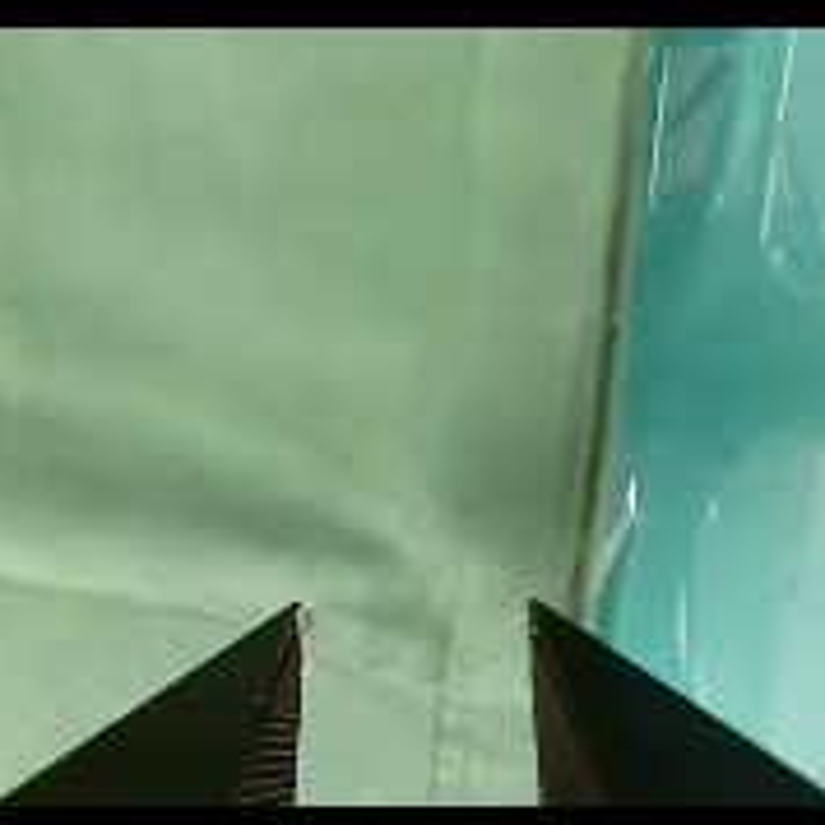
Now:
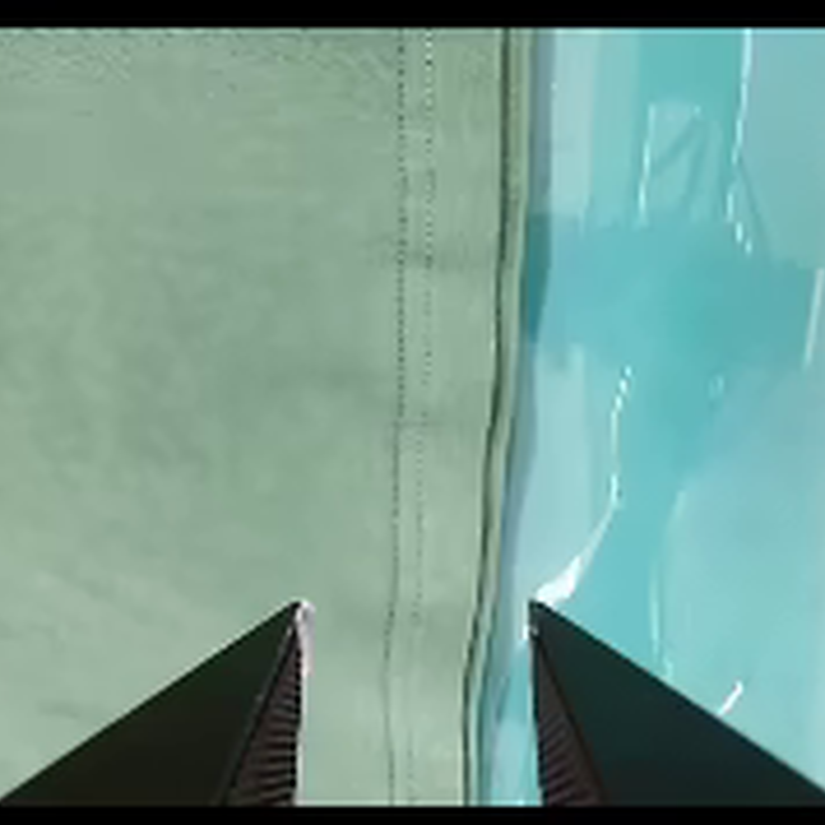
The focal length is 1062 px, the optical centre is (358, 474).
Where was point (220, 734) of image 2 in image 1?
on the gripper
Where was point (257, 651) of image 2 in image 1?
on the gripper
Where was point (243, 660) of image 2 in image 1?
on the gripper
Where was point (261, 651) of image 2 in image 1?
on the gripper
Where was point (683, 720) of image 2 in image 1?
on the gripper
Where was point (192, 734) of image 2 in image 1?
on the gripper
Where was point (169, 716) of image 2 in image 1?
on the gripper
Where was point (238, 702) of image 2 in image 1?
on the gripper
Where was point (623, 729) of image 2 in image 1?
on the gripper
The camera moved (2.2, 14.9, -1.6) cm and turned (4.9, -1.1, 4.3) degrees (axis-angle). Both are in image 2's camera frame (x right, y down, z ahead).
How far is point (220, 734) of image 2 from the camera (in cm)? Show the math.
Match in image 1: it moves with the camera, so can't triangulate
Depth by eye ≈ 12.0 cm
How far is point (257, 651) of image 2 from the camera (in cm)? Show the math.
Match in image 1: it moves with the camera, so can't triangulate
Depth by eye ≈ 14.6 cm
